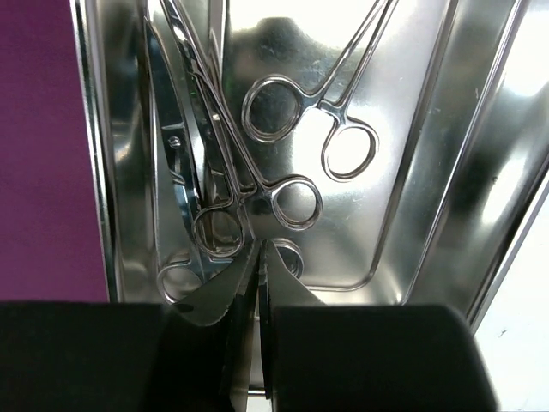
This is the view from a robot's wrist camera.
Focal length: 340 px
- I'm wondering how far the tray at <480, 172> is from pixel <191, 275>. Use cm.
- 15.8 cm
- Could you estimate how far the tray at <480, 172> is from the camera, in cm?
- 16.4 cm
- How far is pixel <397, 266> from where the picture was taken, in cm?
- 19.1 cm
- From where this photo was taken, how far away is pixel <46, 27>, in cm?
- 12.6 cm
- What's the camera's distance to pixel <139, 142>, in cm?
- 14.6 cm
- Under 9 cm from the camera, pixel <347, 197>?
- No
